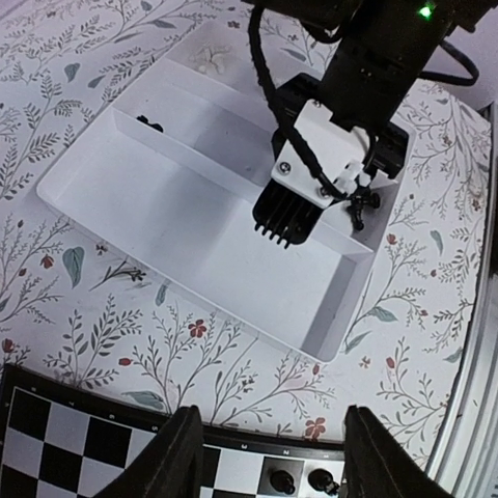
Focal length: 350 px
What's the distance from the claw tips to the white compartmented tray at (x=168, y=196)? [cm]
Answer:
23.7
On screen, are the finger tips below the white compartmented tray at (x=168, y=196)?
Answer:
yes
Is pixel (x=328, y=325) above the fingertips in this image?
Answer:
yes
